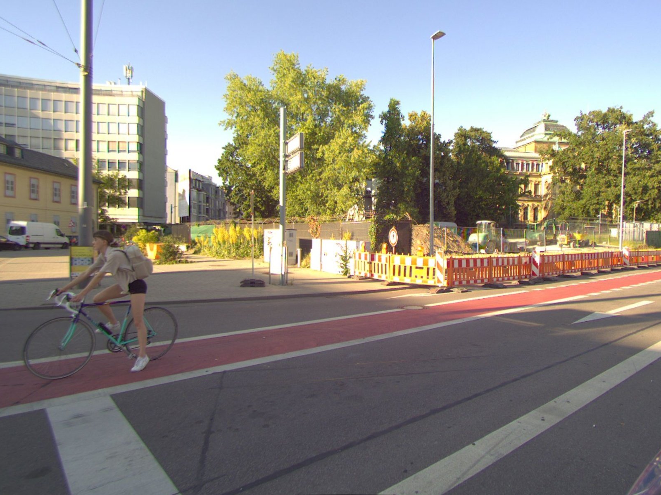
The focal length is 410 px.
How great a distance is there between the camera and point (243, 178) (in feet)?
167

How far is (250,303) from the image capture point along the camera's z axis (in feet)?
34.1

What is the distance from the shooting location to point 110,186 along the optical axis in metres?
66.1

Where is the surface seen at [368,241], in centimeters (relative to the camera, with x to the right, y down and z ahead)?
(151, -20, 1612)

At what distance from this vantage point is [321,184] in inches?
1767

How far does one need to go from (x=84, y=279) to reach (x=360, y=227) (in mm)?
15530

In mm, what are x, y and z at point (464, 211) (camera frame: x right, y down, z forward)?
(18670, -4825, 56363)

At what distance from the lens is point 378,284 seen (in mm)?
14129

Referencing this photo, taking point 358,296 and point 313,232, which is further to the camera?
point 313,232

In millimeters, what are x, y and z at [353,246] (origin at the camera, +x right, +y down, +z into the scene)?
(936, -64, 16579)

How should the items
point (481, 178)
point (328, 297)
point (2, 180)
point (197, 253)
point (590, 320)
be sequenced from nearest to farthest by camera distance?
point (590, 320) < point (328, 297) < point (197, 253) < point (2, 180) < point (481, 178)

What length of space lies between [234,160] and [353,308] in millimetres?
46879

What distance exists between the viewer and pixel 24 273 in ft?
58.4

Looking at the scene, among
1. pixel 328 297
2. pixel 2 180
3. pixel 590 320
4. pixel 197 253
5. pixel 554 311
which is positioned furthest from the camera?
pixel 2 180

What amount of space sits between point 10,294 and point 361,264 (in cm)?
1072

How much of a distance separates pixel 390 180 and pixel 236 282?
40.3 metres

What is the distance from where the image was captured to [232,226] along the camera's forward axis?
1144 inches

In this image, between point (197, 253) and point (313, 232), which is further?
point (197, 253)

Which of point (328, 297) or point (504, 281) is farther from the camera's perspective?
point (504, 281)

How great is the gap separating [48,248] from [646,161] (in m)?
79.8

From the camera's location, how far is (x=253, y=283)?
13308 millimetres

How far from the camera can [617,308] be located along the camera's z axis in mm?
8947

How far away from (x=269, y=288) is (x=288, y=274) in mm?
3762
